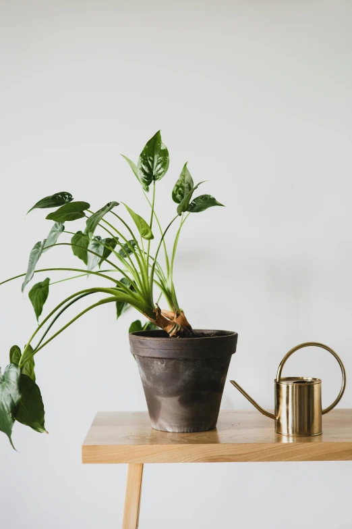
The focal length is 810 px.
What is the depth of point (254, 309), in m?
2.084
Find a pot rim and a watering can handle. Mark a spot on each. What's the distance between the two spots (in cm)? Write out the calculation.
Pot rim: pixel (184, 338), depth ≈ 166.2 cm
Watering can handle: pixel (333, 355), depth ≈ 176.8 cm
Gap across the image ≈ 33.0 cm
Depth gap = 176.8 - 166.2 = 10.6 cm
Total distance = √(gap across the image² + depth gap²) = √(33.0² + 10.6²) = 34.7 cm
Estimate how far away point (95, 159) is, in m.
2.070
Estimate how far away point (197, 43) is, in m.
2.083
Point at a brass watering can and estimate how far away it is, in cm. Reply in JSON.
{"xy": [299, 398], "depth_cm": 168.3}
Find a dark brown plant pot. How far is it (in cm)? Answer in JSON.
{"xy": [183, 376], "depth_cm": 167.0}
